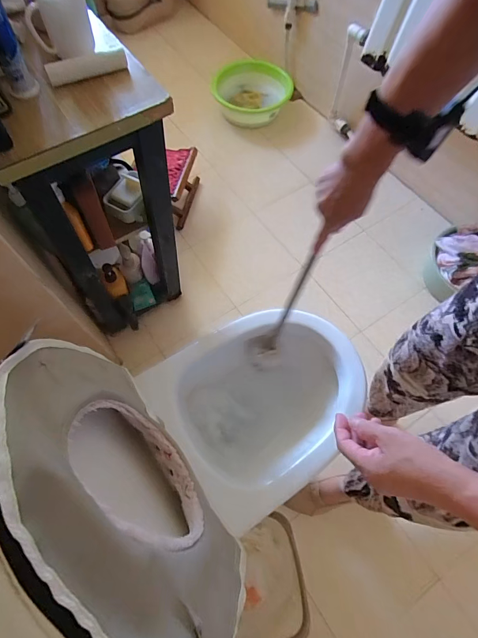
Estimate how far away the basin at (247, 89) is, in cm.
148.3
